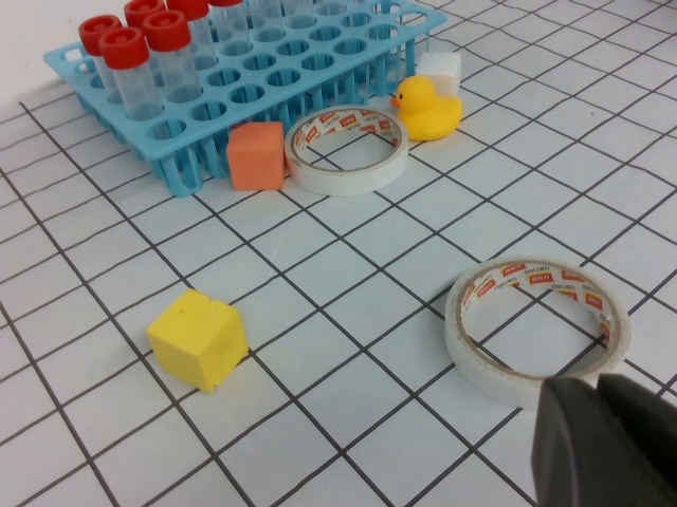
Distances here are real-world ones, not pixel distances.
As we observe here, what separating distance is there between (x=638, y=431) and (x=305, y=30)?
0.495m

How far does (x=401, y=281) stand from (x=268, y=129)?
15.3 centimetres

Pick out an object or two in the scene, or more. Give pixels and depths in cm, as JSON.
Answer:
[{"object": "tape roll", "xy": [490, 364], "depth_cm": 31.8}]

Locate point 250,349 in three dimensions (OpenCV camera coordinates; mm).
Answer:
(-50, 50, 357)

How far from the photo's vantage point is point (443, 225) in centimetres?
42.1

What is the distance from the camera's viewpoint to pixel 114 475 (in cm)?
30.6

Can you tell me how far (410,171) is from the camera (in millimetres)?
466

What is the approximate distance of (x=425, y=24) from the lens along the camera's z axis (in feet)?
1.697

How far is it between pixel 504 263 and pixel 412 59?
0.794 ft

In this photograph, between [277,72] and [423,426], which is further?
[277,72]

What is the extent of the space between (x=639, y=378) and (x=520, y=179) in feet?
0.565

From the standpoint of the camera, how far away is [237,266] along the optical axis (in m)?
0.407

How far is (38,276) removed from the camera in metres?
0.411

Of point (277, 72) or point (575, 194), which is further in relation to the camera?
point (277, 72)

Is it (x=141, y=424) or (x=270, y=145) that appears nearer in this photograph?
(x=141, y=424)

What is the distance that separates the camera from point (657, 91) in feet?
1.710

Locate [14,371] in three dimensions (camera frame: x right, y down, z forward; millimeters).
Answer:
(-179, 61, 356)

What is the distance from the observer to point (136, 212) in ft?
1.484
